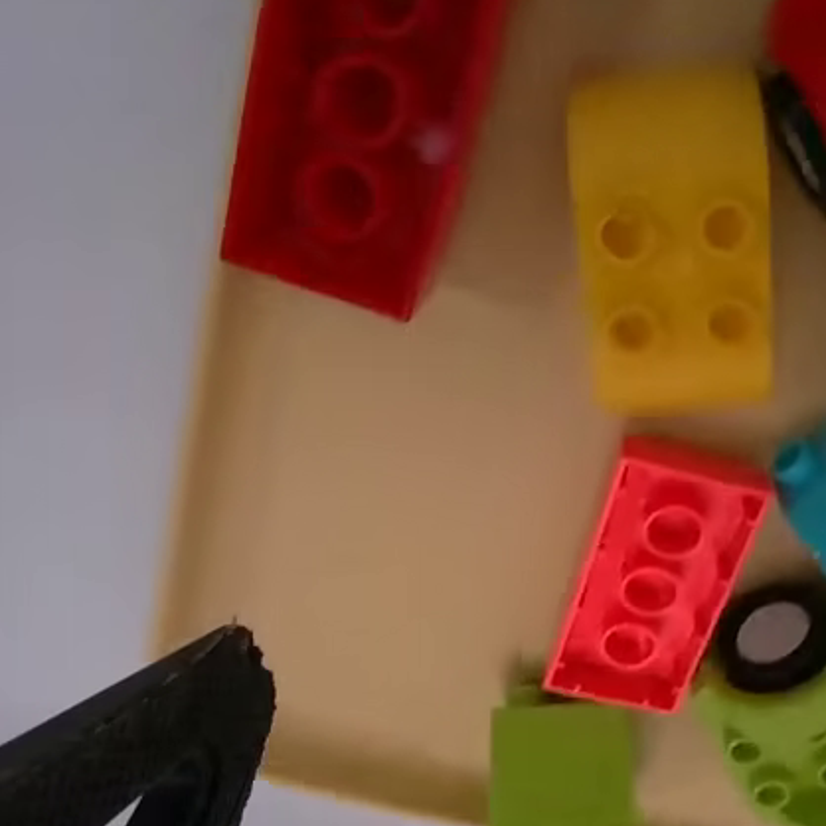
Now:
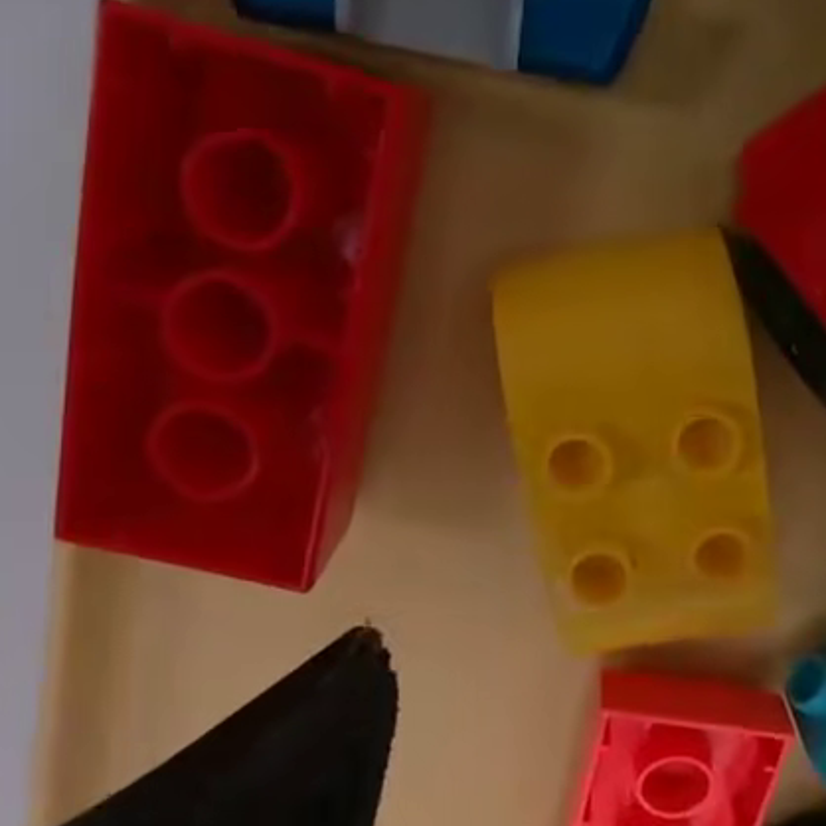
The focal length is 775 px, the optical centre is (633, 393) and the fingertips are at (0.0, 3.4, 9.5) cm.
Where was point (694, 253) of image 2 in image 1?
[731, 78]
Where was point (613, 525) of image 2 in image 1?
[647, 290]
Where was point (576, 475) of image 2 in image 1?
[621, 245]
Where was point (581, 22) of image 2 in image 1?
out of view
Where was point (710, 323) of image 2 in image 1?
[738, 131]
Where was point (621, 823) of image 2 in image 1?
[628, 557]
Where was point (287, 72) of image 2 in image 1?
out of view
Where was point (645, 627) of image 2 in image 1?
[664, 384]
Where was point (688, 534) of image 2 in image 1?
[705, 303]
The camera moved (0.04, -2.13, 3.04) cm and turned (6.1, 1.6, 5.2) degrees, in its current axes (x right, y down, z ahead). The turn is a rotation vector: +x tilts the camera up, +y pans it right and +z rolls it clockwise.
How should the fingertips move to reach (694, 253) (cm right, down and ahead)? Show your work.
In image 1: (731, 78)
Lens distortion: small
Without the rotation = (731, 78) rotated by (-6.1, -1.6, -5.2) degrees = (682, 165)
Parallax in y = 165 − 253 = -88 px
Pixels from centre = 165 − 393 = -228 px
Depth = (focal length × move down − pixels from centre × move ahead) ÷ parallax = (775 × (-2.13) − (-228) × 3.04) ÷ (-88) = (-1650.75 − (-693.12)) ÷ (-88) = -957.63 ÷ (-88) = 10.9 cm
Right of the camera = (x − centre x) × depth ÷ focal length = (694 − 633) × 10.9 ÷ 775 = 0.9 cm
Down from the camera = (y − centre y) × depth ÷ focal length = (253 − 393) × 10.9 ÷ 775 = -2.0 cm
Offset = (right, down, depth) − fingertips = (0.9, -2.0, 10.9) − (0.0, 3.4, 9.5) = (0.9, -5.4, 1.4) cm
Would the fingertips close on that exact spot? no
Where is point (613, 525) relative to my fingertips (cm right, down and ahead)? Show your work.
In image 1: (647, 290)
Lens distortion: small
Without the rotation = (647, 290) rotated by (-6.1, -1.6, -5.2) degrees = (620, 373)
Parallax in y = 373 − 525 = -152 px
Pixels from centre = 373 − 393 = -20 px
Depth = (focal length × move down − pixels from centre × move ahead) ÷ parallax = (775 × (-2.13) − (-20) × 3.04) ÷ (-152) = (-1650.75 − (-60.8)) ÷ (-152) = -1589.95 ÷ (-152) = 10.5 cm
Right of the camera = (x − centre x) × depth ÷ focal length = (613 − 633) × 10.5 ÷ 775 = -0.3 cm
Down from the camera = (y − centre y) × depth ÷ focal length = (525 − 393) × 10.5 ÷ 775 = 1.8 cm
Offset = (right, down, depth) − fingertips = (-0.3, 1.8, 10.5) − (0.0, 3.4, 9.5) = (-0.3, -1.6, 1.0) cm
Would the fingertips close on that exact spot? no
